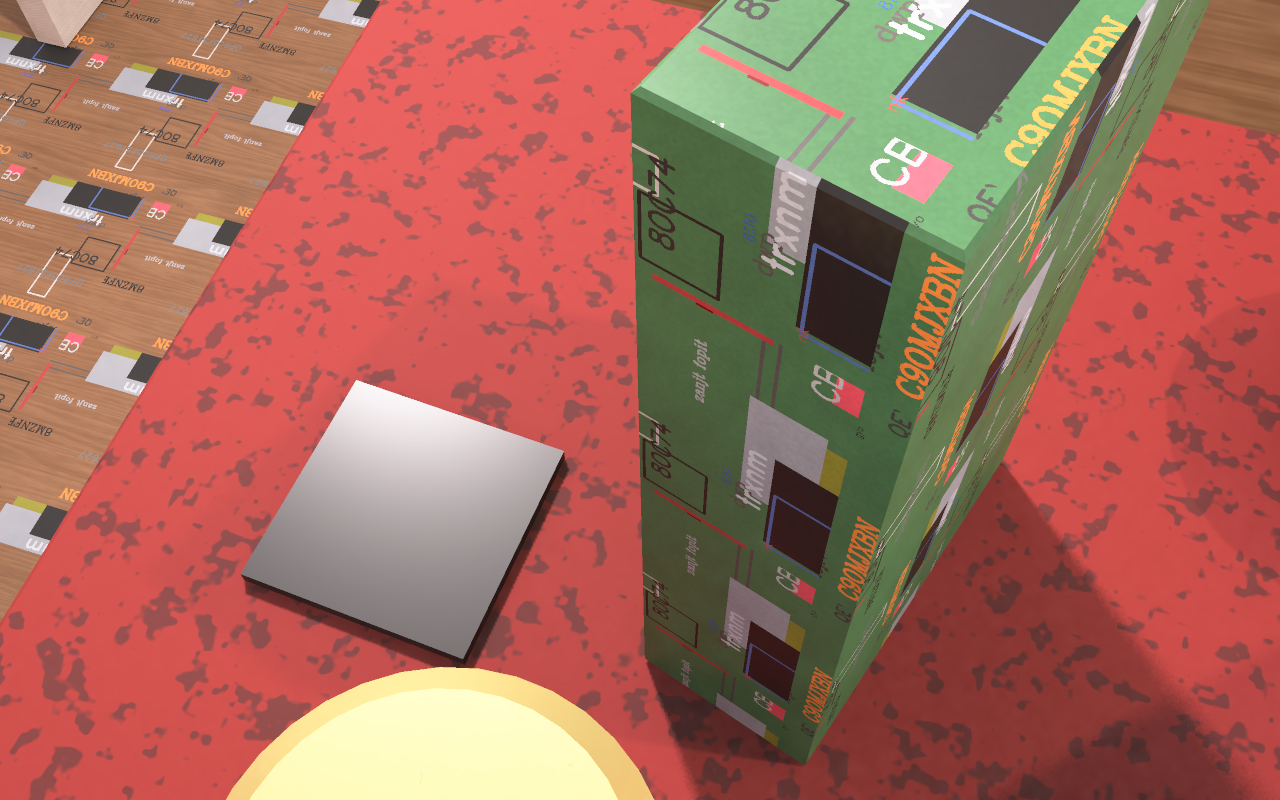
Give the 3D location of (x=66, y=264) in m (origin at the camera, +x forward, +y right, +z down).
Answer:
(1.409, -0.609, -0.144)

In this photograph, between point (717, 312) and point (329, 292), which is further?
point (329, 292)

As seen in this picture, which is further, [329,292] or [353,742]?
[329,292]

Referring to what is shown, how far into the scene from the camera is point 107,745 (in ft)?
0.935

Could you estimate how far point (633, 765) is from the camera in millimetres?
150

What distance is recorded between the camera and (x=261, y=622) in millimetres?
299

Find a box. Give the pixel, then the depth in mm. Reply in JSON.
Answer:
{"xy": [856, 306], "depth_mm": 149}

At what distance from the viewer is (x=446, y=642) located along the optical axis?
29.2 cm

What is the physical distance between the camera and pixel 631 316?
0.342 metres

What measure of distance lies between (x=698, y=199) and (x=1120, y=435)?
0.204m

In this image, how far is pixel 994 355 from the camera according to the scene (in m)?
0.194

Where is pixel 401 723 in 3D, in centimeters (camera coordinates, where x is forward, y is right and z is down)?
(14.9, -2.7, 3.6)

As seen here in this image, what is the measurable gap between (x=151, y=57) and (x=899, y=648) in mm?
1498

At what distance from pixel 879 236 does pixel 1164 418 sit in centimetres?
21.4

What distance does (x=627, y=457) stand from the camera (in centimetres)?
32.1

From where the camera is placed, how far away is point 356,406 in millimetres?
325

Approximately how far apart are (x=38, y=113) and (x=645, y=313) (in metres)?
1.545

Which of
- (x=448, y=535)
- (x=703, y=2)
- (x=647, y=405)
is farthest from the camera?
(x=703, y=2)
